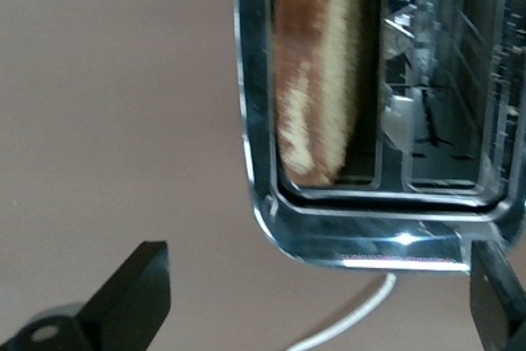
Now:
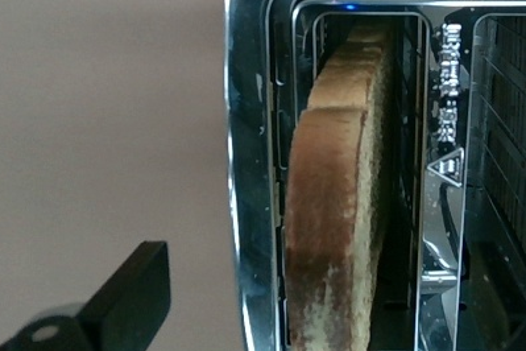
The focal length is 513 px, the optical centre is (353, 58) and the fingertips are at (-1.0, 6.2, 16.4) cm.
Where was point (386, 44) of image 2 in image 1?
out of view
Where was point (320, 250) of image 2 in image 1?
[298, 50]
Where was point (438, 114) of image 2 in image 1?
out of view
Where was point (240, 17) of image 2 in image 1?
out of view
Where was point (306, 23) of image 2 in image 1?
out of view
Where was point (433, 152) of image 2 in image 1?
[389, 8]
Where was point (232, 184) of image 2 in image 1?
[239, 32]
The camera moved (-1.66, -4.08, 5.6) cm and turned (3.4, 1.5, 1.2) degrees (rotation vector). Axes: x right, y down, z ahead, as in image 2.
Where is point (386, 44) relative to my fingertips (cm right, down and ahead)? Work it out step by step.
Same point in image 1: out of view, so can't triangulate
Estimated depth ≈ 20.2 cm
Right of the camera = (x − centre x) × depth ÷ focal length = (386 − 353) × 20.2 ÷ 513 = 1.3 cm
Down from the camera = (y − centre y) × depth ÷ focal length = (44 − 58) × 20.2 ÷ 513 = -0.6 cm
From the fingertips = (right, down, depth) − fingertips = (1.3, -0.6, 20.2) − (-1.0, 6.2, 16.4) = (2.3, -6.8, 3.8) cm
Between the fingers? no
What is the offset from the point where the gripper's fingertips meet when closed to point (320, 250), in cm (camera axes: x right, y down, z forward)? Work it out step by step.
Same point in image 1: (298, 50)
Lens distortion: small
With the camera's turn undone = (298, 50) rotated by (-3.4, -1.5, -1.2) degrees = (284, 82)
Disparity in y = 82 − 250 = -168 px
Pixels from centre = 82 − 58 = 24 px
Depth = (focal length × move down − pixels from centre × move ahead) ÷ disparity = (513 × (-4.08) − 24 × 5.6) ÷ (-168) = (-2093.04 − 134.4) ÷ (-168) = -2227.44 ÷ (-168) = 13.3 cm
Right of the camera = (x − centre x) × depth ÷ focal length = (320 − 353) × 13.3 ÷ 513 = -0.9 cm
Down from the camera = (y − centre y) × depth ÷ focal length = (250 − 58) × 13.3 ÷ 513 = 5.0 cm
From the fingertips = (right, down, depth) − fingertips = (-0.9, 5.0, 13.3) − (-1.0, 6.2, 16.4) = (0.1, -1.2, -3.1) cm
Between the fingers? maybe
